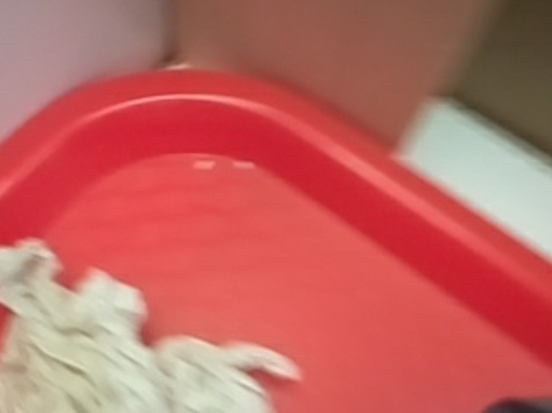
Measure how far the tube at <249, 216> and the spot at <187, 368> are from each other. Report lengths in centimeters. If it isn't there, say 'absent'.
absent
Give the depth of the tray at <422, 349> relative to the camera. Report lengths in centimeters. If it isn't there, say 'absent'.
15.8 cm
The spot at <500, 196> from the spot at <267, 183>, distance? Report lengths in centimeters.
7.4 cm
